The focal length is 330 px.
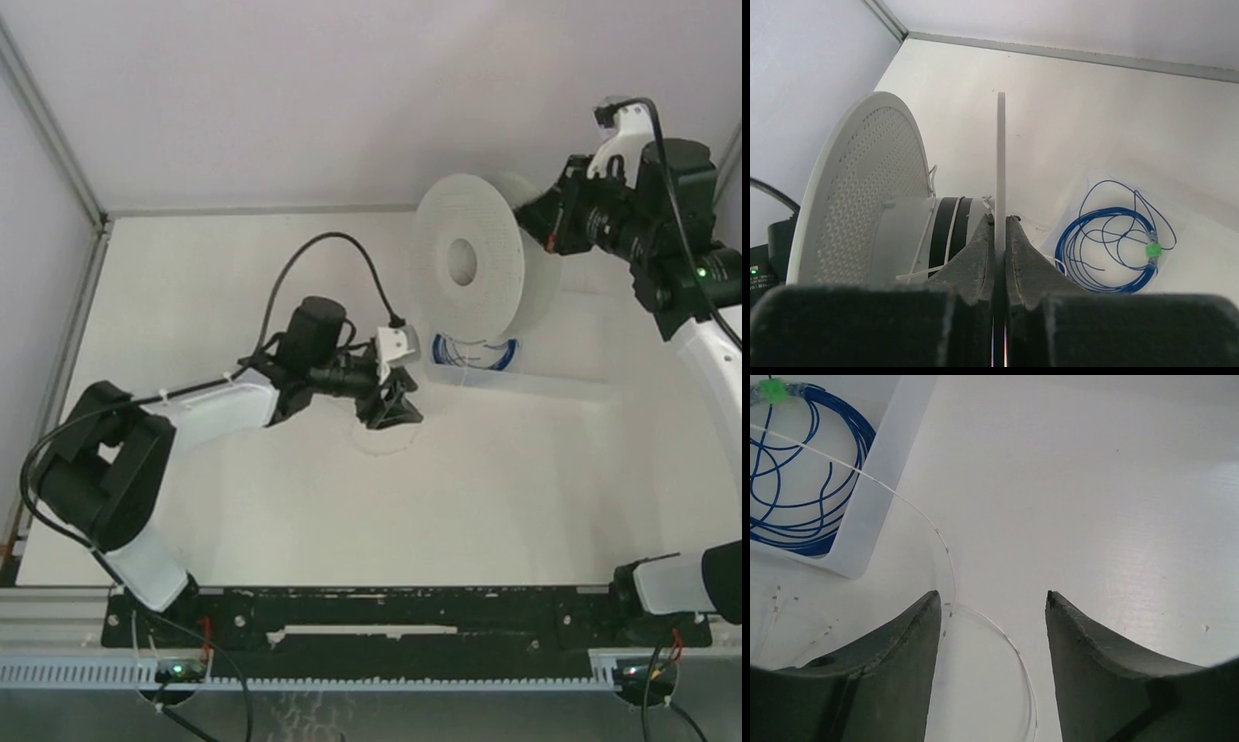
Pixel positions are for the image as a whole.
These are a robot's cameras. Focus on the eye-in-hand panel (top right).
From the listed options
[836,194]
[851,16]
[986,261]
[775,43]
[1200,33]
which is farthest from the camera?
[851,16]

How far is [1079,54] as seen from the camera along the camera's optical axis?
621 mm

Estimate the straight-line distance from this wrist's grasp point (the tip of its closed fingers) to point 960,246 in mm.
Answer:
23

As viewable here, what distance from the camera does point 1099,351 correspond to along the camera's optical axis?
1.16 inches

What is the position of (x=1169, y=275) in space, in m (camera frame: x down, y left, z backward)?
(0.121, -0.230, -0.423)

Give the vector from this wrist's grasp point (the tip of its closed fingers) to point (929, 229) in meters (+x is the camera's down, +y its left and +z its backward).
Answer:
(0.006, 0.034, -0.012)

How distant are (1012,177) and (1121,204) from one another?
19.0cm

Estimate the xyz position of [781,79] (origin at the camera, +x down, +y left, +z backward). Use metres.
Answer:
(-0.227, 0.465, -0.727)

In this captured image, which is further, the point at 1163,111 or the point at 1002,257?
the point at 1163,111

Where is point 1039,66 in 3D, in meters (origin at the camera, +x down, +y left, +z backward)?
(-0.233, -0.089, -0.651)

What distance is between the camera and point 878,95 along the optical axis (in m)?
0.159

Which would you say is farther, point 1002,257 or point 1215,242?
point 1215,242

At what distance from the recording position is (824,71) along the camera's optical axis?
79.4 centimetres

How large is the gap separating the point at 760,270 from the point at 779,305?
0.367m

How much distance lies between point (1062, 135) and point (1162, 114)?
161mm

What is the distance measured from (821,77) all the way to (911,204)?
77.2 centimetres

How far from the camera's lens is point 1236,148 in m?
0.446

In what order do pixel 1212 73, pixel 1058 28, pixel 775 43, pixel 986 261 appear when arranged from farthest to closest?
1. pixel 775 43
2. pixel 1058 28
3. pixel 1212 73
4. pixel 986 261

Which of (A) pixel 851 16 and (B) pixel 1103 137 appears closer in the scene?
(B) pixel 1103 137

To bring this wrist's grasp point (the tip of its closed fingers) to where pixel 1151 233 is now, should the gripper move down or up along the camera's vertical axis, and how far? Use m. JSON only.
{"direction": "down", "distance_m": 0.051}

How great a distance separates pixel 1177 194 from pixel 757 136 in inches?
32.67

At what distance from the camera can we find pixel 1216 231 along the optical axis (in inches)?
16.51

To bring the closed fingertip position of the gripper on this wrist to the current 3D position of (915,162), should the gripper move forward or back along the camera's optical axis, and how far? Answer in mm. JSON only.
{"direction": "forward", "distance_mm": 56}

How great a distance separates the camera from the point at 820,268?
0.380 ft

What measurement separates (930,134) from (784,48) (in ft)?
1.200

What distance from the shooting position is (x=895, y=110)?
0.580 feet

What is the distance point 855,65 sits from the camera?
850 mm
